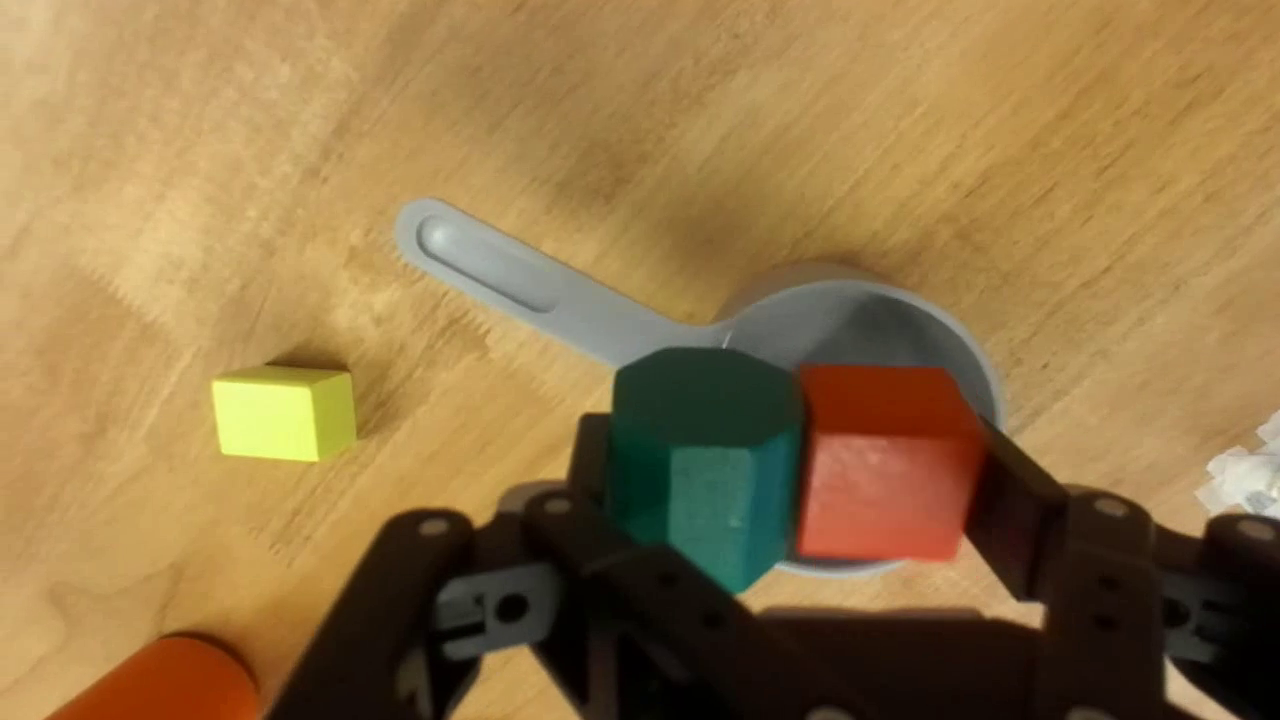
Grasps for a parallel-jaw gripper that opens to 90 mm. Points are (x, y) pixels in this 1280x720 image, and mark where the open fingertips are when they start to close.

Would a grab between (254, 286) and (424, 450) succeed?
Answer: No

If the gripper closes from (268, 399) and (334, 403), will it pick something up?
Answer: No

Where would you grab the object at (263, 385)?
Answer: [[218, 317], [376, 485]]

